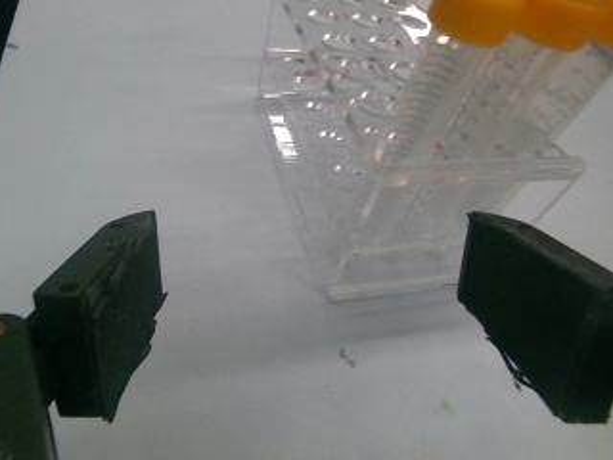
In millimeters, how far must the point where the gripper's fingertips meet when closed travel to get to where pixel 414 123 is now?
57

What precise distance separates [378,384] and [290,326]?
40 mm

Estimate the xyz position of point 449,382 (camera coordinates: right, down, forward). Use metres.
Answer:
(0.056, 0.061, 0.171)

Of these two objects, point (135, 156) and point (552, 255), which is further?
point (135, 156)

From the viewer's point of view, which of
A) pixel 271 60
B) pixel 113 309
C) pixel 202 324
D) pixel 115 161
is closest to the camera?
pixel 113 309

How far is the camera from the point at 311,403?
0.152m

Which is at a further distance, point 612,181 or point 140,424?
point 612,181

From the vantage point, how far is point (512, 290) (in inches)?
3.48

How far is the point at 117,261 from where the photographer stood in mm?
73

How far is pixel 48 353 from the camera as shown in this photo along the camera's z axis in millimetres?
63

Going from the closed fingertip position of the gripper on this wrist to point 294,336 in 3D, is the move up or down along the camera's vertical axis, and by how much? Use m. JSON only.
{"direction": "down", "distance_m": 0.041}

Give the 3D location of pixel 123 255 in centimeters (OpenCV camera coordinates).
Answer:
(-3.4, 0.5, 7.5)

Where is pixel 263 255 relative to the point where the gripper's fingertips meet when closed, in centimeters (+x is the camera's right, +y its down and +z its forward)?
(-1.9, 1.0, 7.8)

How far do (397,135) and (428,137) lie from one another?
10 mm

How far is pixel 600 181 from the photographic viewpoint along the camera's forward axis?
0.944 ft

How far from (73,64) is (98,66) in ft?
0.051

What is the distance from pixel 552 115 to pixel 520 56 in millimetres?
30

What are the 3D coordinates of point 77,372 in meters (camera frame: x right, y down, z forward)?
(-0.037, 0.023, 0.064)

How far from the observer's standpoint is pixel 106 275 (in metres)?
0.069

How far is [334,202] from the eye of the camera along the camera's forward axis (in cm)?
22.1

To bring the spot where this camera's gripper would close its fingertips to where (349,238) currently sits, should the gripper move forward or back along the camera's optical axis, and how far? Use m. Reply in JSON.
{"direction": "forward", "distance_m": 0.055}

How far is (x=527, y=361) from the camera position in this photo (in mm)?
84

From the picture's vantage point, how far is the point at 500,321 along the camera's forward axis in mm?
91

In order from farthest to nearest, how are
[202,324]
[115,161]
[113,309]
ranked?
[115,161]
[202,324]
[113,309]

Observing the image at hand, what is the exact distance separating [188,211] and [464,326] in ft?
0.448

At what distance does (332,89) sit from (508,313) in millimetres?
110

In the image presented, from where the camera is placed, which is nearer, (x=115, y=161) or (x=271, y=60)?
(x=115, y=161)
